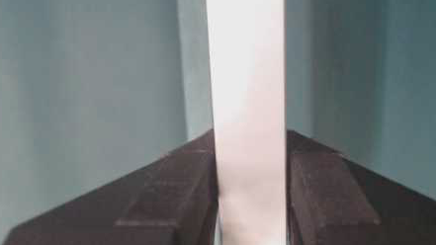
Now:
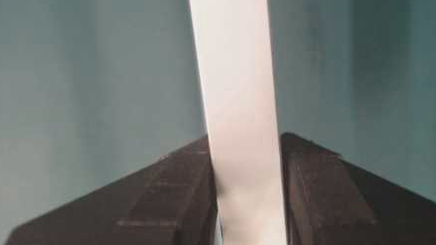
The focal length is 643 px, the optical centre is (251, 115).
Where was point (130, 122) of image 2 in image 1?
[101, 158]
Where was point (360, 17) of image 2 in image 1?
[396, 46]
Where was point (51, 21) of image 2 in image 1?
[4, 29]
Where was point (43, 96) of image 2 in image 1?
out of view
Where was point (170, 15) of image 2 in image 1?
[157, 30]
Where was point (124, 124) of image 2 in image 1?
[92, 162]
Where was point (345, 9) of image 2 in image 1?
[379, 36]
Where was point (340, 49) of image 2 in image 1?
[368, 85]
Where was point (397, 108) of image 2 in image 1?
[433, 159]
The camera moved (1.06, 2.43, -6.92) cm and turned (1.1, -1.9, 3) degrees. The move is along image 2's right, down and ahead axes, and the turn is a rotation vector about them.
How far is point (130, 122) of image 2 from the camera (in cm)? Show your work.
Match in image 1: (101, 158)
Lens distortion: small
Without the rotation = (101, 158) rotated by (-1.1, 1.9, -3) degrees = (126, 177)
Disparity in y = 177 - 122 = 55 px
Pixels from centre = 177 - 115 = 62 px
Depth = (focal length * move down - pixels from centre * move ahead) / disparity = (643 * 2.43 - 62 * (-6.92)) / 55 = (1562.49 - (-429.04)) / 55 = 1991.53 / 55 = 36.2 cm
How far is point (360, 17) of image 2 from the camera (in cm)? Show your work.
Match in image 1: (396, 46)
Lens distortion: small
Without the rotation = (396, 46) rotated by (-1.1, 1.9, -3) degrees = (415, 50)
Disparity in x = 415 - 360 = 55 px
Pixels from centre = 415 - 251 = 164 px
Depth = (focal length * move right - pixels from centre * move ahead) / disparity = (643 * 1.06 - 164 * (-6.92)) / 55 = (681.58 - (-1134.88)) / 55 = 1816.46 / 55 = 33.0 cm
